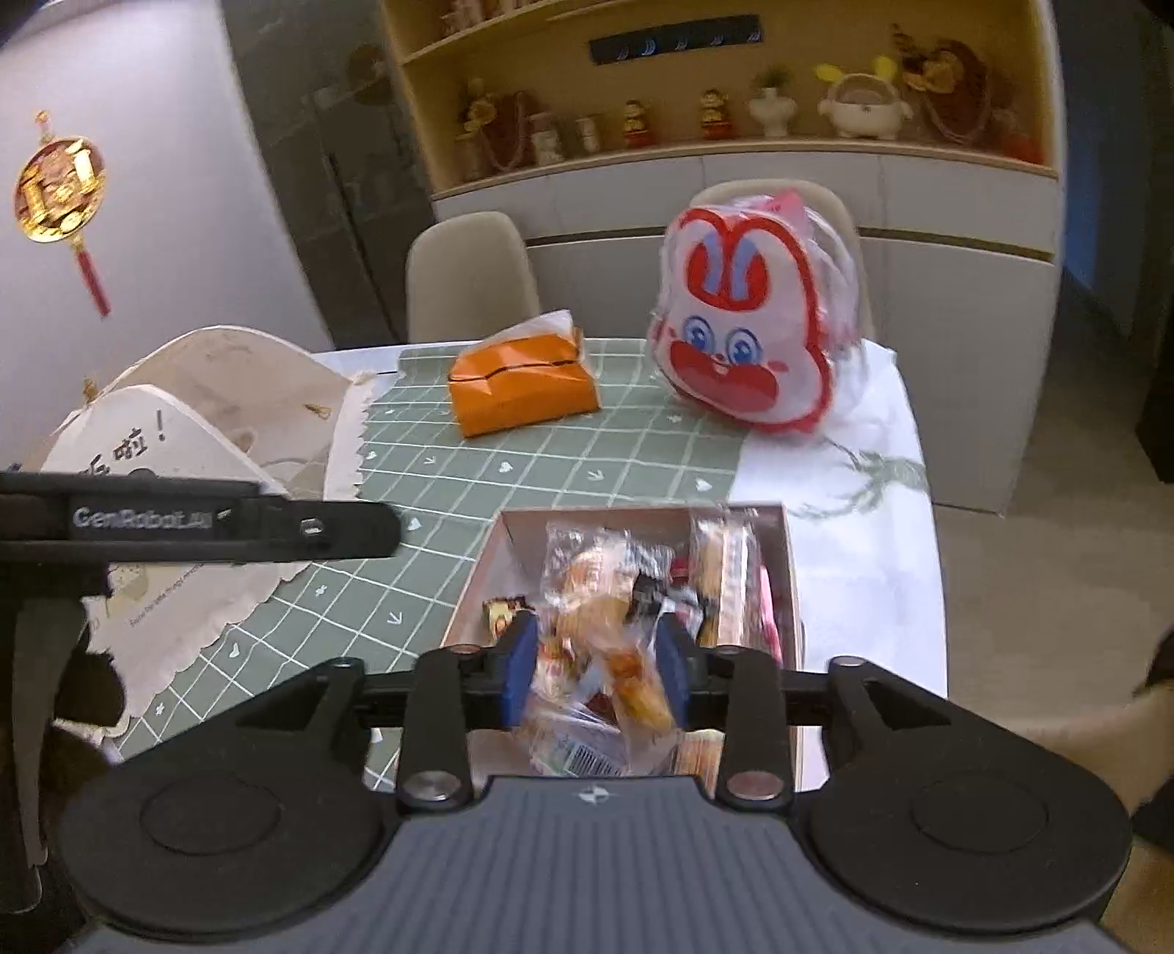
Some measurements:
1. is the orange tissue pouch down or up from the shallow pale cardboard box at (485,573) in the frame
up
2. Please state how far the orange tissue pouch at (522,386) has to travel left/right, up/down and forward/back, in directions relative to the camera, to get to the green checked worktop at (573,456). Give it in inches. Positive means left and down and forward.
[-2.2, 3.0, -1.2]
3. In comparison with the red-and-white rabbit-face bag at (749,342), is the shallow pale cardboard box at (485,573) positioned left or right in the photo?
left
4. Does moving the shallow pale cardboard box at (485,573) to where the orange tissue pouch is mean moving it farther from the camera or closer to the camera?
farther
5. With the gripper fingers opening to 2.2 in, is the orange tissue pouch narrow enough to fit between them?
No.
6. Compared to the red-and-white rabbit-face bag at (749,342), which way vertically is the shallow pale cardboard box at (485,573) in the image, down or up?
down
